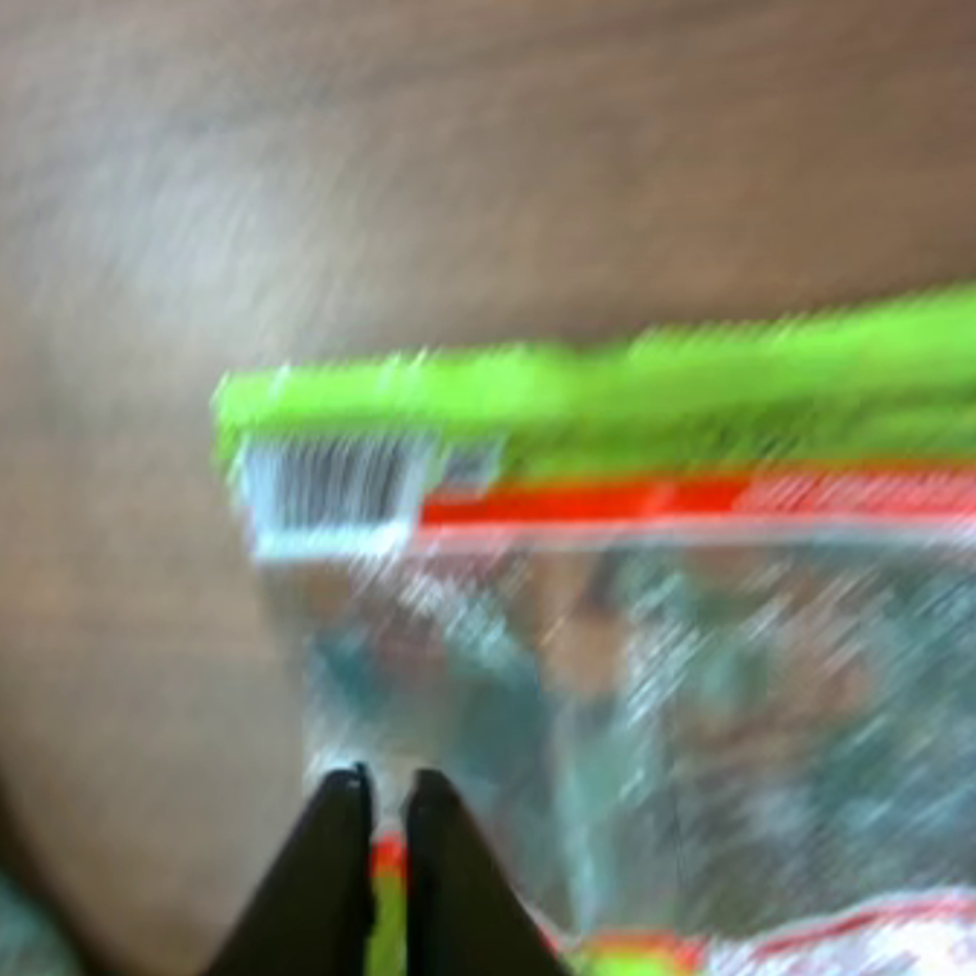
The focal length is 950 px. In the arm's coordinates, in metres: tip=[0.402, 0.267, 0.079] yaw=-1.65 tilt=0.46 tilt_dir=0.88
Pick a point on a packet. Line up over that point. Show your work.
Packet: pixel (657, 562)
Where the gripper would land: (562, 586)
Offset right in the picture ≈ 0.017 m
Offset up in the picture ≈ 0.006 m
Picture right, in the arm's axes = (cos(yaw), sin(yaw)) = (cos(-1.65), sin(-1.65)) = (-0.079, -0.997)
Picture up, in the arm's axes = (-sin(yaw), cos(yaw)) = (0.997, -0.079)
Move = offset right × picture right + offset up × picture up = 0.017 × (-0.079, -0.997) + 0.006 × (0.997, -0.079) = (0.005, -0.017) m
Goal = tip + move = (0.402, 0.267) + (0.005, -0.017) = (0.407, 0.250) m
Length of the move = √(0.005² + (-0.017)²) = 0.018 m
Lined up already (within 0.02 m)? 0.018 < 0.02, so yes
